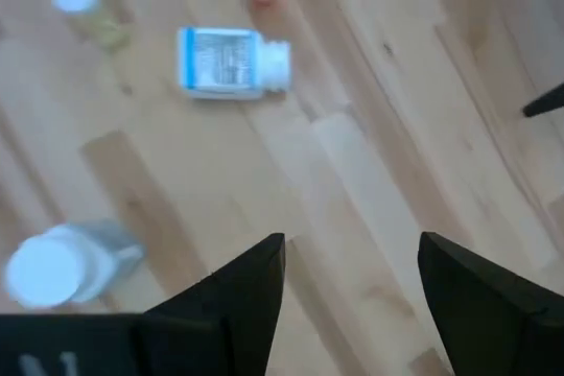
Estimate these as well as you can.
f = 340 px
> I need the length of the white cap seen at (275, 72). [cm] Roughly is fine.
4
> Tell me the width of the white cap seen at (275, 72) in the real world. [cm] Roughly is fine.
2
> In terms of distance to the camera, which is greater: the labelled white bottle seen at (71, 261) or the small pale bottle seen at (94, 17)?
small pale bottle
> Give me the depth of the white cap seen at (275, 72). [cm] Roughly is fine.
27
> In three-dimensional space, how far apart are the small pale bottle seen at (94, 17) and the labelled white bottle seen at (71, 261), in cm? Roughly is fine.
17
